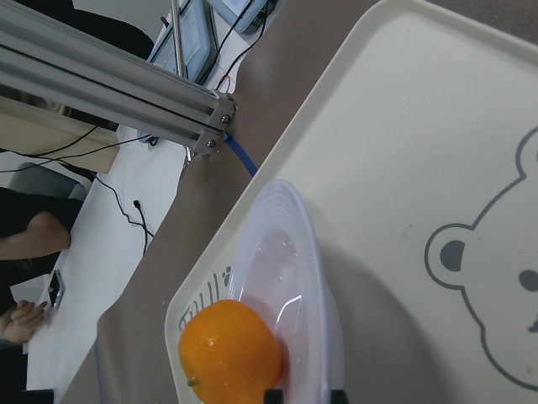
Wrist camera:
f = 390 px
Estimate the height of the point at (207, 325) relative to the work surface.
9.7 cm.
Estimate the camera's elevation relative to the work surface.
21.3 cm.
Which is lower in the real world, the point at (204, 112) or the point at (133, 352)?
The point at (133, 352).
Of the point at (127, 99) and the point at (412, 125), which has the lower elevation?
The point at (412, 125).
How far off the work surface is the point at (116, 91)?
12.3 cm.
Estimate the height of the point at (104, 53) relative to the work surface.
14.3 cm.
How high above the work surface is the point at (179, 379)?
1.7 cm.
